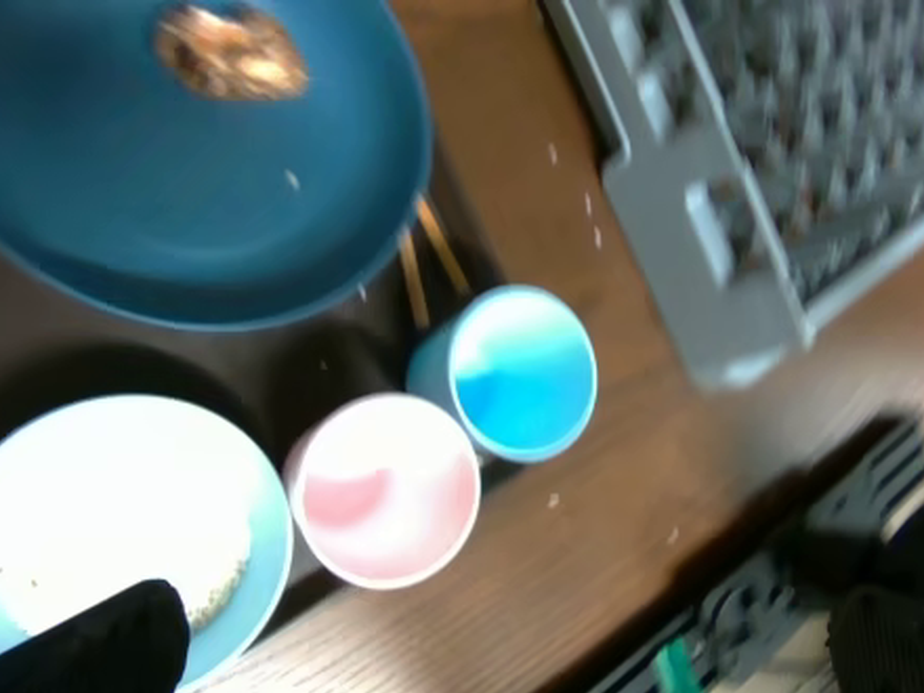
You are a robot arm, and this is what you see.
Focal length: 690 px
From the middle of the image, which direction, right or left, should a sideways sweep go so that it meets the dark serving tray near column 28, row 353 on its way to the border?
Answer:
Left.
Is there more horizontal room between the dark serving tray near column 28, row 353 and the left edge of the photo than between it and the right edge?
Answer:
No.
